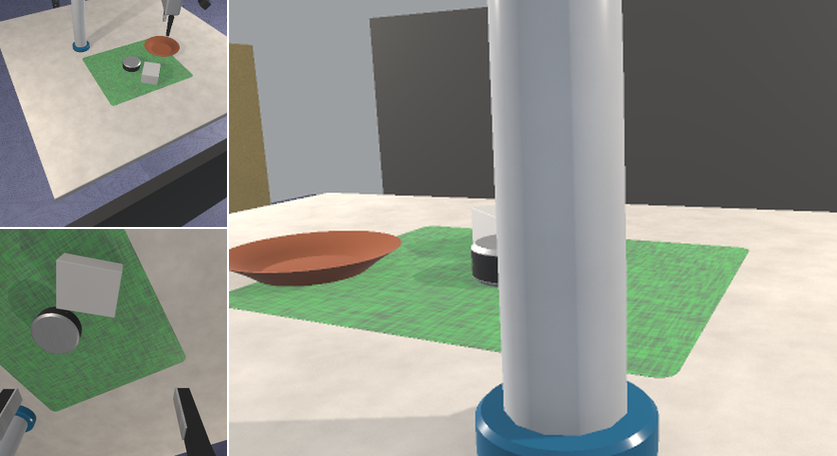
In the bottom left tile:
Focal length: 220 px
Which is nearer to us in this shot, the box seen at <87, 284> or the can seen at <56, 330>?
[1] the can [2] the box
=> [2] the box
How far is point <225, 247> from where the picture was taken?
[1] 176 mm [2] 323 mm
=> [2] 323 mm
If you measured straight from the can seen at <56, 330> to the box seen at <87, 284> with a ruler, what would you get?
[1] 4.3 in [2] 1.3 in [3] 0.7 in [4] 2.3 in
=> [1] 4.3 in
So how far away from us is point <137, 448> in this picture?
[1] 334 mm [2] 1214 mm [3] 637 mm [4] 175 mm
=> [3] 637 mm
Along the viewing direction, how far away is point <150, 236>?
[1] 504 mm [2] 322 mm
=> [2] 322 mm
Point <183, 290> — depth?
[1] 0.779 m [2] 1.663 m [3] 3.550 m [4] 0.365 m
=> [4] 0.365 m
